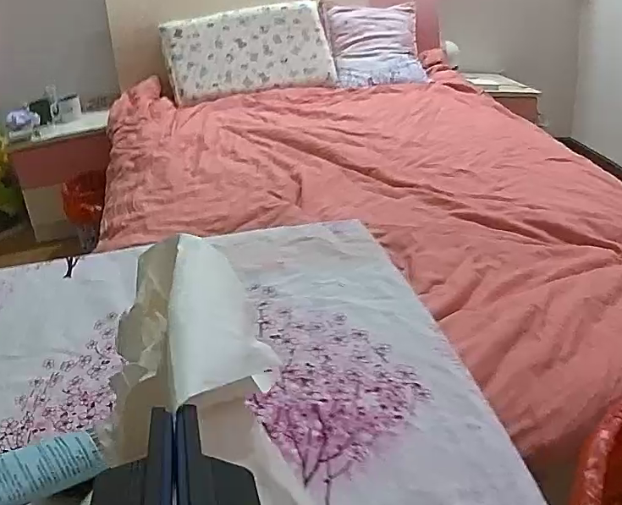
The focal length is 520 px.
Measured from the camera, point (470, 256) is 971 millimetres away.
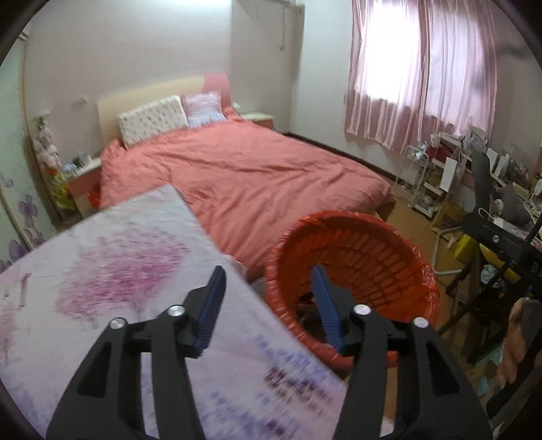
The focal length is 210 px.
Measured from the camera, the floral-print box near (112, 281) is 222 millimetres away.
